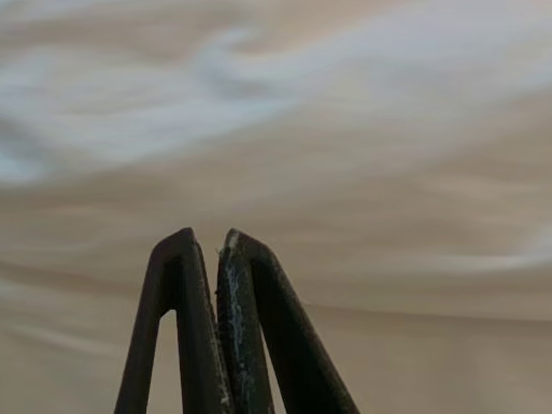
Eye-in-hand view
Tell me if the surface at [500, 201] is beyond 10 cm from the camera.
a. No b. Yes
b.
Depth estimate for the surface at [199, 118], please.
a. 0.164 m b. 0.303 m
b.
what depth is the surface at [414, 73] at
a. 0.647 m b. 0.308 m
b.
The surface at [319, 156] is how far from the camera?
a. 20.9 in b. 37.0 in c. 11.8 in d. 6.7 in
c.
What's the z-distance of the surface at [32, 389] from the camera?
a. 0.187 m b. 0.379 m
b.
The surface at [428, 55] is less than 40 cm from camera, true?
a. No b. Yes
b.
